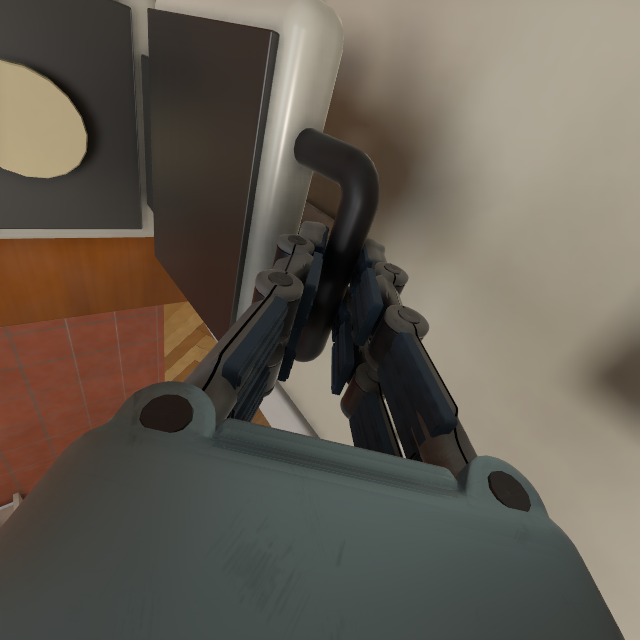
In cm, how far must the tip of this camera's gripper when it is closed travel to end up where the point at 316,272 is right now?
4.1

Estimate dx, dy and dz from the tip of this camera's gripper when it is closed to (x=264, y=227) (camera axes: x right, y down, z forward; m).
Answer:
(-0.033, -0.034, 0.012)

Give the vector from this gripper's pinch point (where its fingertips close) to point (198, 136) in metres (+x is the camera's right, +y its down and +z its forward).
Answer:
(-0.074, -0.091, 0.028)

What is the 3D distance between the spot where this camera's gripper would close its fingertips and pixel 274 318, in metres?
0.07

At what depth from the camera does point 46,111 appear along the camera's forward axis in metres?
0.22

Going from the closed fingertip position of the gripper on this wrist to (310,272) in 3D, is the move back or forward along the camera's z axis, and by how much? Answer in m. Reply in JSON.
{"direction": "back", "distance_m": 0.042}

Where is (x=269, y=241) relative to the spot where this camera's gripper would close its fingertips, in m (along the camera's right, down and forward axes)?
(-0.031, -0.028, 0.016)

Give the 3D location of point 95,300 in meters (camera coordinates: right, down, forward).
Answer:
(-0.284, -0.025, 0.389)

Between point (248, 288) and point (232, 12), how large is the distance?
0.13 metres

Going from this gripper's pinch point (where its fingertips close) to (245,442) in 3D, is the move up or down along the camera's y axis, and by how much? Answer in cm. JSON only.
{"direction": "down", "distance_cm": 3.5}

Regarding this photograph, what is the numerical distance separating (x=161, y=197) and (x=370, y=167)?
18.9 centimetres

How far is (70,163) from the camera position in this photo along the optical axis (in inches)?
9.62

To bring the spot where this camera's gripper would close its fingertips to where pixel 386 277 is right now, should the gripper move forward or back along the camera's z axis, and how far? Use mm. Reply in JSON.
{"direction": "back", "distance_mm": 27}

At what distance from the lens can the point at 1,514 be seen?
55.56 inches

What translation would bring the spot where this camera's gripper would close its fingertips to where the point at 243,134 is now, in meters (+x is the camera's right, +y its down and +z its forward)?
(-0.040, -0.073, -0.004)

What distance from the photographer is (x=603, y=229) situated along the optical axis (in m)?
0.19

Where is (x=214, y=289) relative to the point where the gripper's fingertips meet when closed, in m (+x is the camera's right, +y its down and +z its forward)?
(-0.074, -0.006, 0.056)

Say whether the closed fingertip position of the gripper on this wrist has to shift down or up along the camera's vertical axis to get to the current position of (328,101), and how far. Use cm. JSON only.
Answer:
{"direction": "up", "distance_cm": 8.4}

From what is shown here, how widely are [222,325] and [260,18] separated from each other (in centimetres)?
15.6

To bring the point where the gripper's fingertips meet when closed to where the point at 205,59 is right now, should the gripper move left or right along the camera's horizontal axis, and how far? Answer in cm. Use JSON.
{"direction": "left", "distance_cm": 6.2}
